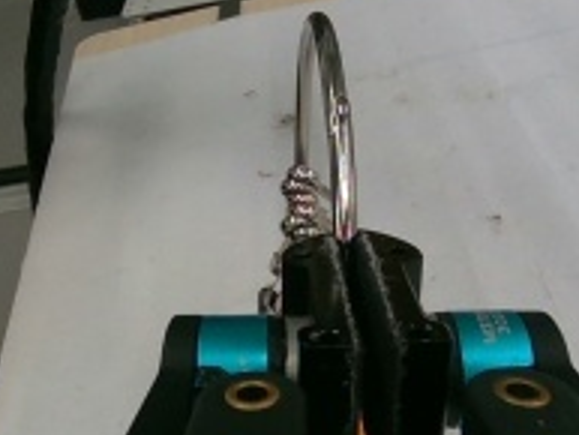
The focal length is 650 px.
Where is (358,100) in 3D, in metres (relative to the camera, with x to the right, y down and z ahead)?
(0.046, -0.078, 0.446)

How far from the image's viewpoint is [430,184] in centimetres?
36.6

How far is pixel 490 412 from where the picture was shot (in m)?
0.067

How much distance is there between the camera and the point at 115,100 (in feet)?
1.660

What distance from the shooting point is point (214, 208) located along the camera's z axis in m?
0.383

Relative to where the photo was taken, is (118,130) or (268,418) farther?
(118,130)

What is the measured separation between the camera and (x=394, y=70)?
0.468 m

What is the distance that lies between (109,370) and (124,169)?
0.550 ft

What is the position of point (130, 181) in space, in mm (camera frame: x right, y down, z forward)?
(-102, -23, 420)

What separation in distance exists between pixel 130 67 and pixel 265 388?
51.3 centimetres

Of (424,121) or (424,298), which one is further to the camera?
(424,121)

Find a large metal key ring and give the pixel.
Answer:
(328,118)

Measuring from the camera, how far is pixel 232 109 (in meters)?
0.465

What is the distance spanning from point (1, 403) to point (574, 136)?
0.337 meters

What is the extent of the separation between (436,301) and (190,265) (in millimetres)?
131

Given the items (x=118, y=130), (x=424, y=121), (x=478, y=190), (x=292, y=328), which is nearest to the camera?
(x=292, y=328)

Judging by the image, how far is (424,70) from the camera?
46.1cm

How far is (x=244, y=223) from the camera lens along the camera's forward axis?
368mm
